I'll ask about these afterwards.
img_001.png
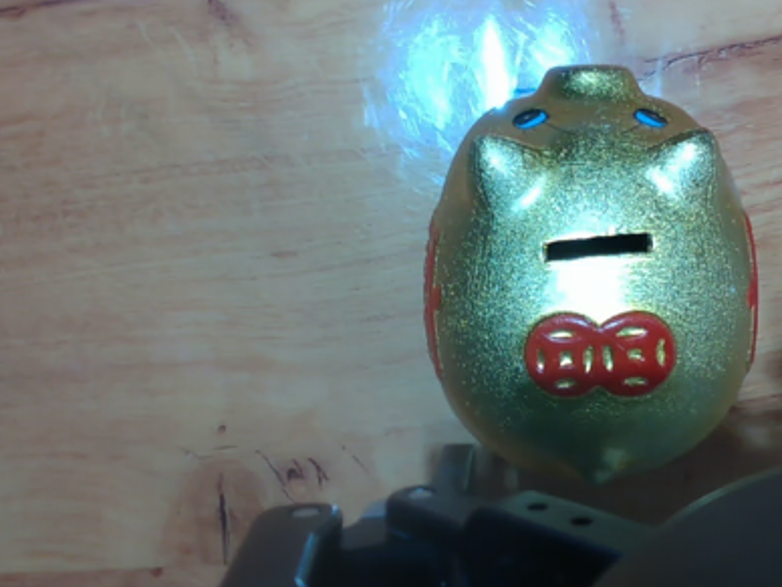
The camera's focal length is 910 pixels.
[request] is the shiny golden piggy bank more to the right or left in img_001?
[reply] Right
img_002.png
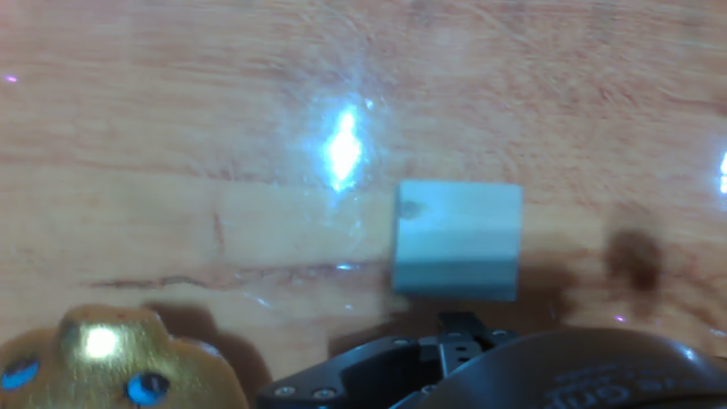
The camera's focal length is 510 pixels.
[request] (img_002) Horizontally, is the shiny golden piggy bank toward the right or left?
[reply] Left
